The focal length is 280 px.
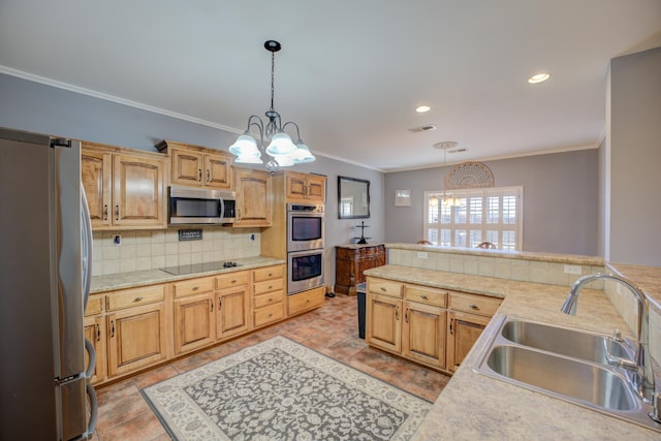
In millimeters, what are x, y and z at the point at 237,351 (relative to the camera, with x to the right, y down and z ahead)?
(-1005, 1410, 3027)

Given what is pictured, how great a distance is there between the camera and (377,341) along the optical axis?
294 centimetres

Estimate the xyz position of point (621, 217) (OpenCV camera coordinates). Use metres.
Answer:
(2.11, -0.02, 2.04)

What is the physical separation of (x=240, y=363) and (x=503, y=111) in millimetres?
3883

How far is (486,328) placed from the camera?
1470mm

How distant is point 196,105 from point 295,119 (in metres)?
1.08

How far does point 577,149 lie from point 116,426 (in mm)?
6964

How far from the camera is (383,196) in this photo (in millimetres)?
7242

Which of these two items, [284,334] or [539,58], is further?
[284,334]

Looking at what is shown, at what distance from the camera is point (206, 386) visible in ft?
7.86

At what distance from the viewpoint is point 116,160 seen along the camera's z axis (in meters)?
2.54

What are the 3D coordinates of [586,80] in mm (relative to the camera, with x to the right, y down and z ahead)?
(2213, -1216, 2438)

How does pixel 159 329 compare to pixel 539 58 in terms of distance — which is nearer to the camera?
pixel 539 58

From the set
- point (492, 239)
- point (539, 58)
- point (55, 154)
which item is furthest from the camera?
point (492, 239)

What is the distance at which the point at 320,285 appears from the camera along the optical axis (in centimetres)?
434

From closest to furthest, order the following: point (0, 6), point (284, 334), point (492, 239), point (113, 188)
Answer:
point (0, 6), point (113, 188), point (284, 334), point (492, 239)

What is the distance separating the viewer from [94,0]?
1544mm

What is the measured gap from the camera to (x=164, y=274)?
9.37ft

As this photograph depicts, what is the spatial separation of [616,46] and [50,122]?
447cm

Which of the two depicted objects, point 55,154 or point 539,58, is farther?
point 539,58

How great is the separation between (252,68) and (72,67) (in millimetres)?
1421

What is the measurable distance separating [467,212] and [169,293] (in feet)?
18.5

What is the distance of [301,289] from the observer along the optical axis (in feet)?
13.2
